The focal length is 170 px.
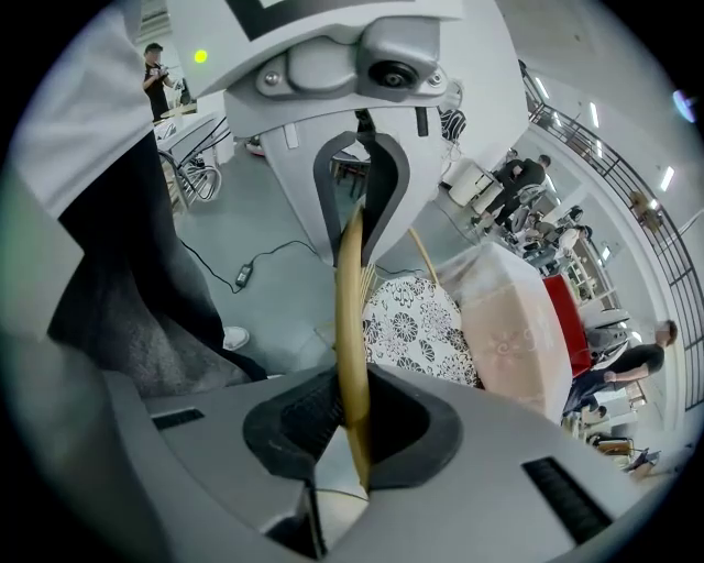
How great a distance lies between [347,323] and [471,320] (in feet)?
1.95

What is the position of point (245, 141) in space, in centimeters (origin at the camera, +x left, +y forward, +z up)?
(112.3, 121.6, 144.5)

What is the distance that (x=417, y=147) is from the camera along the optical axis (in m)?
0.07

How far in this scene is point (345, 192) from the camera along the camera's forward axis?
4.732ft

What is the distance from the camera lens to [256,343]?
0.76 m

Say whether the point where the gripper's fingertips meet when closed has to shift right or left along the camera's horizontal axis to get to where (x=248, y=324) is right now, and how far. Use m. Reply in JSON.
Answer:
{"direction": "left", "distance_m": 0.568}

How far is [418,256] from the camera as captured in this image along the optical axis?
139.1 centimetres

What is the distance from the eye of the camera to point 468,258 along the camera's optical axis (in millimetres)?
526

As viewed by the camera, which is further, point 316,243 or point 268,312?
point 268,312

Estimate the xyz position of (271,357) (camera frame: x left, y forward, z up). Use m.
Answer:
(0.432, 0.758, -0.395)

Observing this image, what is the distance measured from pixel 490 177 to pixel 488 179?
47mm

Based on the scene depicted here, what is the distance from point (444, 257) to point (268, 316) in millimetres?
1640

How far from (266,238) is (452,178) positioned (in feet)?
10.11

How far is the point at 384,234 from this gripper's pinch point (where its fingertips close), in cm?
9.1

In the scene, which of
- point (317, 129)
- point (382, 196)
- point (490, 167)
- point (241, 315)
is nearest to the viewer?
point (317, 129)

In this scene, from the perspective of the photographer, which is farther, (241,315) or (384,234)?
(241,315)

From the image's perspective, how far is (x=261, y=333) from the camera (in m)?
0.80

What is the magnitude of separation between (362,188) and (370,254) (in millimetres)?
1443

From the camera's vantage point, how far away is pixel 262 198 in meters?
1.15

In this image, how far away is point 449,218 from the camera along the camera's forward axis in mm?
2078

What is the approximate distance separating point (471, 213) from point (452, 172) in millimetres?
831

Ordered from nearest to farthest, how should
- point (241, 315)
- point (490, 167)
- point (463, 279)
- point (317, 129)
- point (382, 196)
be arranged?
1. point (317, 129)
2. point (382, 196)
3. point (463, 279)
4. point (241, 315)
5. point (490, 167)

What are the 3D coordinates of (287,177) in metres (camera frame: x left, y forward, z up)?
(0.038, 0.081, 0.059)

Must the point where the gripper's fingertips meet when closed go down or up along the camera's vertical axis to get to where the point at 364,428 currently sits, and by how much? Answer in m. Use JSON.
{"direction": "down", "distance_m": 0.037}

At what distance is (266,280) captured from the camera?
926 mm

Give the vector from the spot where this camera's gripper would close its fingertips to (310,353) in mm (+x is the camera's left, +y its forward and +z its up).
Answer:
(232, 733, -337)

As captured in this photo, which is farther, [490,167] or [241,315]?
[490,167]
